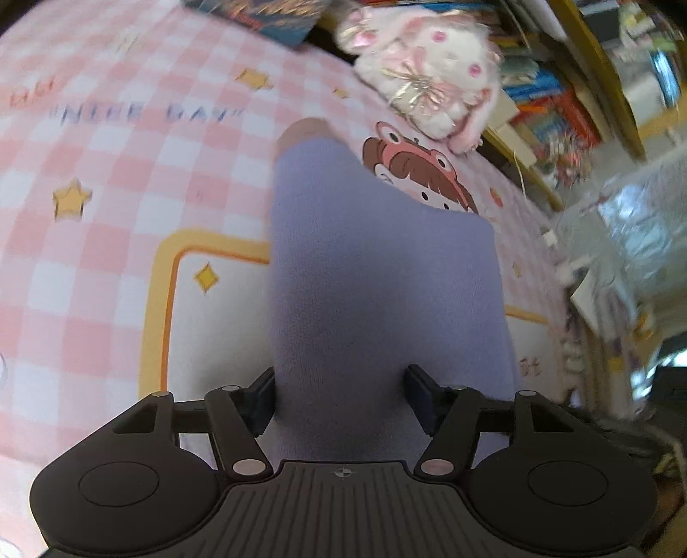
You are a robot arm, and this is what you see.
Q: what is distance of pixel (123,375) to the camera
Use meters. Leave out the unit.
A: 0.118
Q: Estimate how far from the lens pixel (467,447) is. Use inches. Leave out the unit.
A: 2.6
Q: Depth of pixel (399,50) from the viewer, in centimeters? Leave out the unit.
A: 30.0
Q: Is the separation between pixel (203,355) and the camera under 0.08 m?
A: No.
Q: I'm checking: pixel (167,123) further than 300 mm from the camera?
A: No.
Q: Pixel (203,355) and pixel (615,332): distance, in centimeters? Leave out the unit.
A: 61.5
